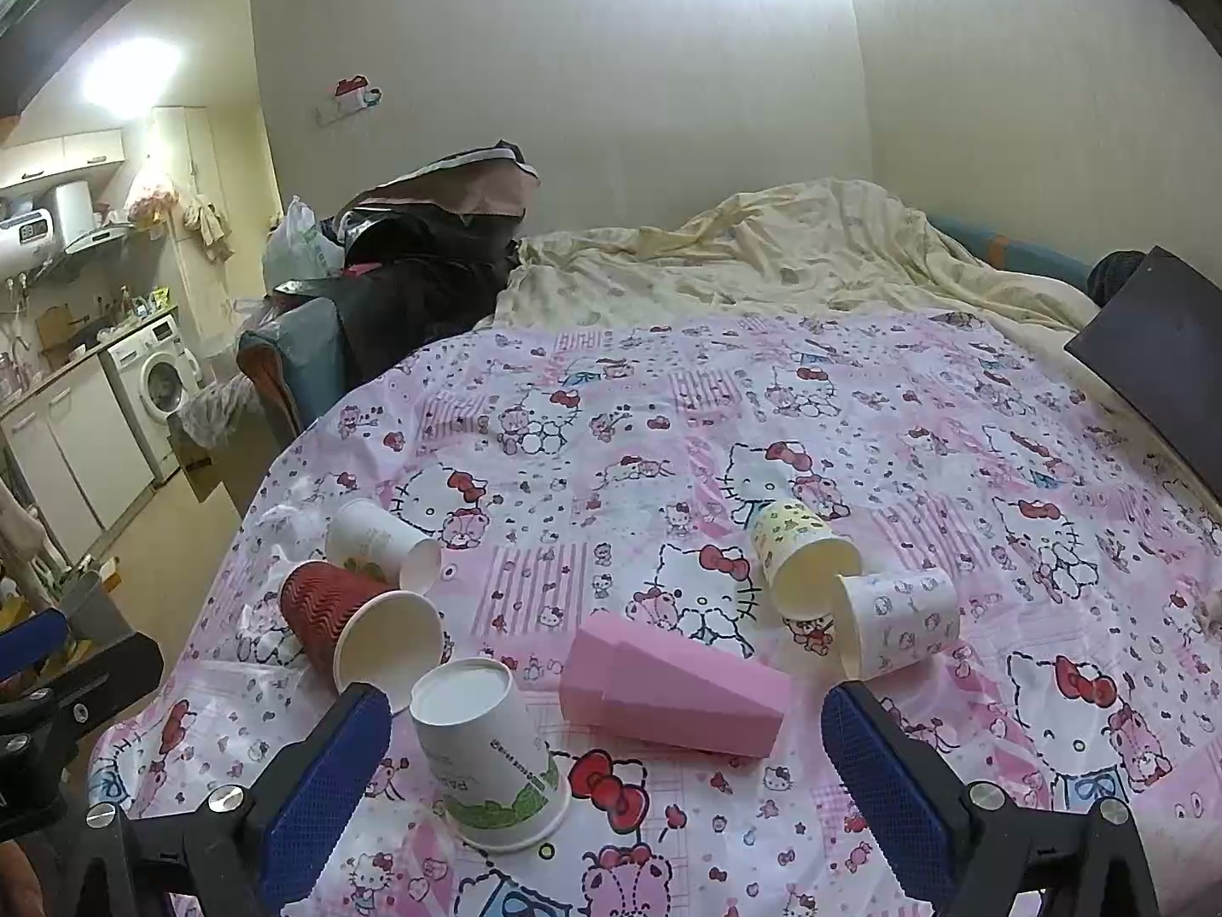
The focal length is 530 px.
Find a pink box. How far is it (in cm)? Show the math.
Pixel: (633, 680)
Edge pixels: (660, 743), (692, 640)
Size in pixels = sqrt((692 - 660)^2 + (743 - 640)^2) = 108 px
Actual size: about 5.9 cm
Depth = focal length * actual size / size in pixels = 530 * 5.9 / 108 = 29.0 cm
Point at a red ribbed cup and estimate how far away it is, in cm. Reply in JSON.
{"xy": [320, 595], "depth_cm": 30.9}
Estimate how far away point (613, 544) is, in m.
0.434
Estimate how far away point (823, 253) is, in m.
1.189
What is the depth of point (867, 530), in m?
0.395
